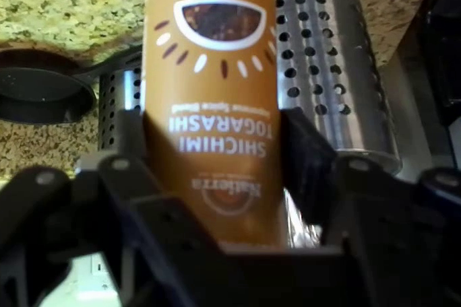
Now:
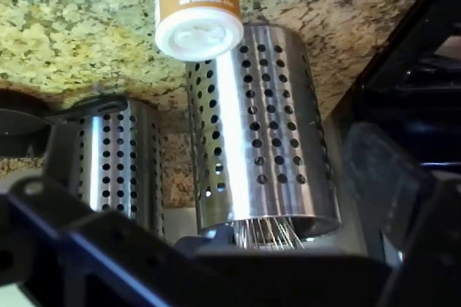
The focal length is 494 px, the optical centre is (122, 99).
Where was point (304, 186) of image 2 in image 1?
[350, 117]
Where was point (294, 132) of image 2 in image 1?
[336, 57]
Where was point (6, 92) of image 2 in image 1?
[32, 52]
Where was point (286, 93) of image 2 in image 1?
[325, 15]
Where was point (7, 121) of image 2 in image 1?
[39, 85]
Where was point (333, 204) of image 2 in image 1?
[388, 138]
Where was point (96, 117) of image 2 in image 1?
[127, 72]
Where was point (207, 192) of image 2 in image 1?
hidden
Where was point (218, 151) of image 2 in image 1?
hidden
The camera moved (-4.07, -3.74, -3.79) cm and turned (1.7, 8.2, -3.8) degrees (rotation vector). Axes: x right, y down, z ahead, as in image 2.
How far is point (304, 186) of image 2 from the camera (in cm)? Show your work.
Same point in image 1: (350, 117)
Lens distortion: small
Corrected for the turn = (350, 117) rotated by (-1.7, -8.2, 3.8) degrees = (267, 142)
Parallax in y = 142 - 186 = -44 px
Pixels from centre = 142 - 99 = 43 px
Depth = (focal length * move down - pixels from centre * move ahead) / parallax = (494 * (-3.74) - 43 * (-3.79)) / (-44) = (-1847.56 - (-162.97)) / (-44) = -1684.59 / (-44) = 38.3 cm
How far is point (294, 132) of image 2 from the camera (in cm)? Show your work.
Same point in image 1: (336, 57)
Lens distortion: small
Corrected for the turn = (336, 57) rotated by (-1.7, -8.2, 3.8) degrees = (258, 85)
Parallax in y = 85 - 132 = -47 px
Pixels from centre = 85 - 99 = -14 px
Depth = (focal length * move down - pixels from centre * move ahead) / parallax = (494 * (-3.74) - (-14) * (-3.79)) / (-47) = (-1847.56 - 53.06) / (-47) = -1900.62 / (-47) = 40.4 cm
